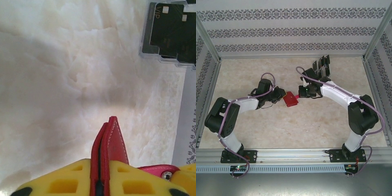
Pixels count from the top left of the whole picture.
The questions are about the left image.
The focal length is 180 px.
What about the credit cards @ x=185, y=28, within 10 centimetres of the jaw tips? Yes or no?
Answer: no
